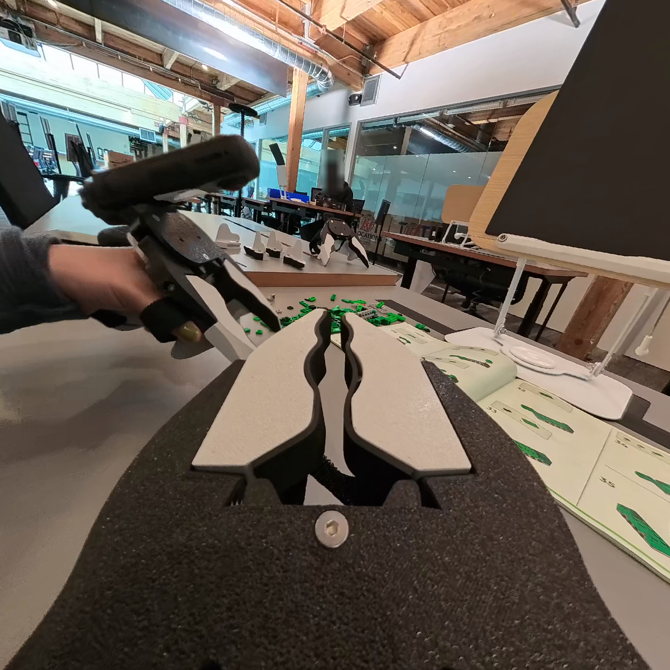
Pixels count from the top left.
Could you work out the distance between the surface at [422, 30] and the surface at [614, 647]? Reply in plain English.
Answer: My estimate is 5.990 meters.
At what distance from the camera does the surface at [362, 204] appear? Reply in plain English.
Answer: I'd estimate 3.728 meters.
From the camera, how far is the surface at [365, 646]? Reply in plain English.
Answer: Estimated at 0.038 meters.
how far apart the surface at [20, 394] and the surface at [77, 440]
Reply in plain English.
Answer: My estimate is 0.074 meters.
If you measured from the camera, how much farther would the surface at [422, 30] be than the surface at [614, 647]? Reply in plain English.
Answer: Estimated 3.939 meters.
